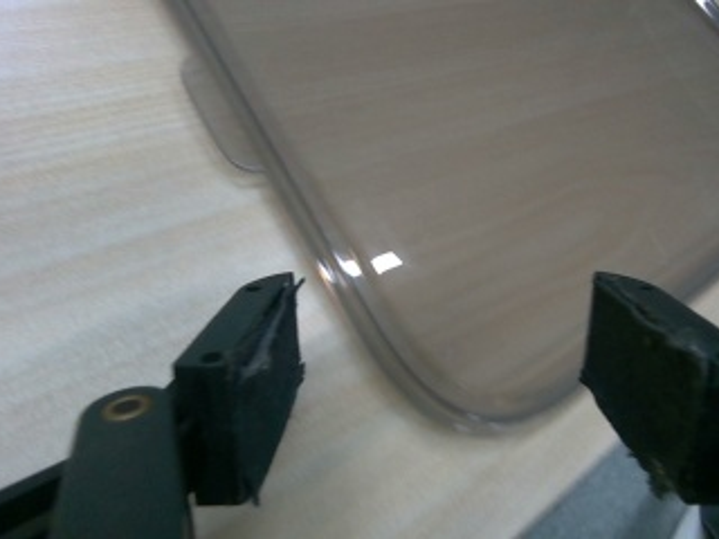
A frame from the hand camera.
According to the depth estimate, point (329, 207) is 146 millimetres from the camera.
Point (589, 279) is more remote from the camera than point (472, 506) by 47 millimetres.
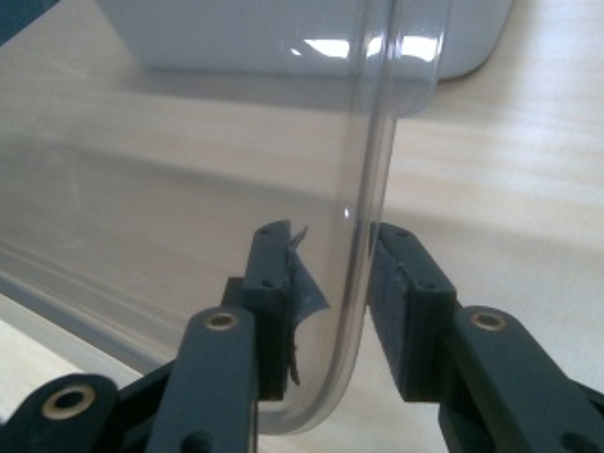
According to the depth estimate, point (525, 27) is 259 millimetres from the camera.
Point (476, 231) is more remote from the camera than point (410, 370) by 111 millimetres.
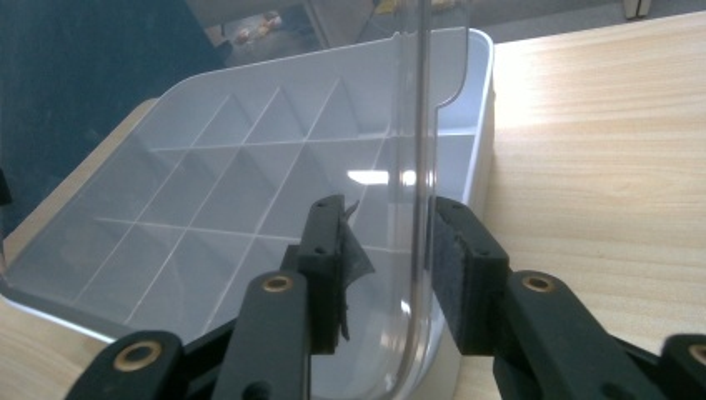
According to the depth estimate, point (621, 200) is 215 millimetres from the camera.
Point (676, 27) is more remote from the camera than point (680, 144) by 62 millimetres.
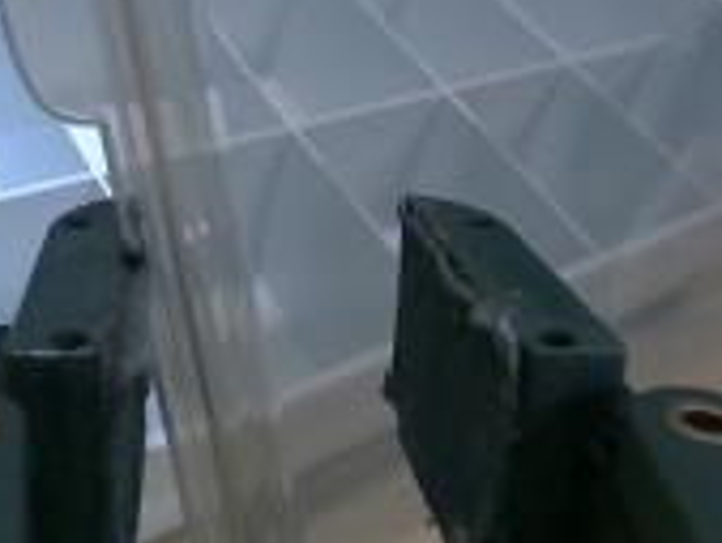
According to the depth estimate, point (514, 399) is 81 millimetres from the camera.
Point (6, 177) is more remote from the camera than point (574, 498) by 197 millimetres.
